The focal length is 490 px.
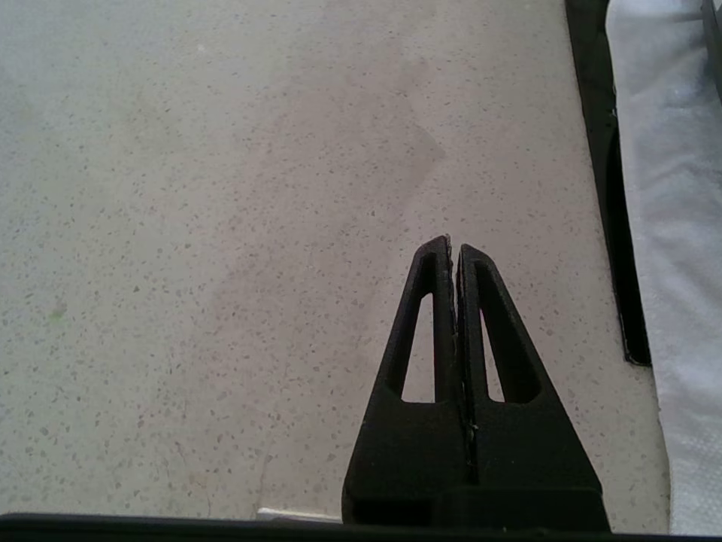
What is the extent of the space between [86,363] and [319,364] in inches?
5.52

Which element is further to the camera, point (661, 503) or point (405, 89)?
point (405, 89)

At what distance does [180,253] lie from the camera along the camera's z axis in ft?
1.126

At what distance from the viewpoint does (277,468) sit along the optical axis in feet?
0.878

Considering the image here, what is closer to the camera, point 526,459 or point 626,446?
point 526,459

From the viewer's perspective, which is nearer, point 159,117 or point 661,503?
point 661,503

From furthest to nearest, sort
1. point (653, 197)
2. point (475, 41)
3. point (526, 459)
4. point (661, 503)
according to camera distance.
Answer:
point (475, 41)
point (653, 197)
point (661, 503)
point (526, 459)

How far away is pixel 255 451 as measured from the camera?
0.273 meters

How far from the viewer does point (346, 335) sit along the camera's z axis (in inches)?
12.09

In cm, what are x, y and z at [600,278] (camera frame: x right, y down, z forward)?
(16.5, 0.5, 32.2)

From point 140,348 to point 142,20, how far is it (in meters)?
0.354

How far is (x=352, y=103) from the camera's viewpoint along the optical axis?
0.425 metres

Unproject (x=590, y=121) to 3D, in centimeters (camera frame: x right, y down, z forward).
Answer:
(19.7, -12.8, 40.2)

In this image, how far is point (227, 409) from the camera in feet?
0.938

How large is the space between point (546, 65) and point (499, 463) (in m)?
0.466

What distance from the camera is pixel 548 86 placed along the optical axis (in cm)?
43.2

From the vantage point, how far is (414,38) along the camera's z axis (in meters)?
0.476

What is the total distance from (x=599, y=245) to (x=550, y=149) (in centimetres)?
9.8

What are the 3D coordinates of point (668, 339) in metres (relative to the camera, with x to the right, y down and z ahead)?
(0.193, 0.043, 0.288)

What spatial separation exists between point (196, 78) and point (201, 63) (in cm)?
2.2

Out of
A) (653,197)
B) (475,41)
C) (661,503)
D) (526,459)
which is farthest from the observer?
(475,41)

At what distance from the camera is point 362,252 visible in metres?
0.340

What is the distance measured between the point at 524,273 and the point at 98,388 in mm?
276
